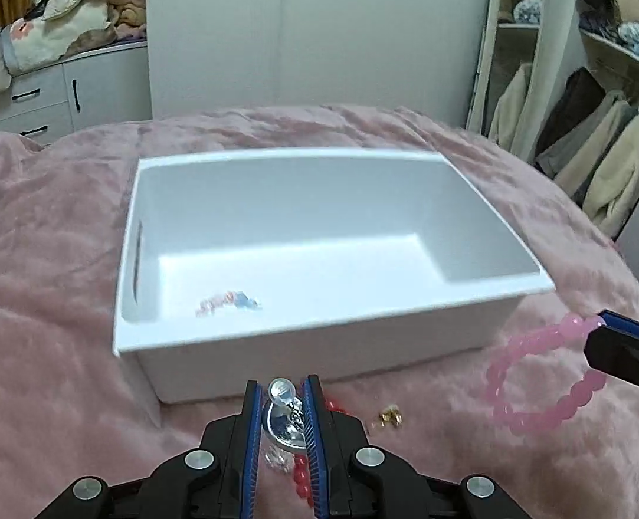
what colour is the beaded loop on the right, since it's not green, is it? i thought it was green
pink

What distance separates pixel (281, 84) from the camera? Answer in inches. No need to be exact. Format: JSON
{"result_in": 42}

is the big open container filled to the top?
no, it's nearly empty

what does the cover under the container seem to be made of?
it looks like a soft, plush fabric.

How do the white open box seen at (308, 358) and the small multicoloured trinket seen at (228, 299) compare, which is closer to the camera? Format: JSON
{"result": "white open box"}

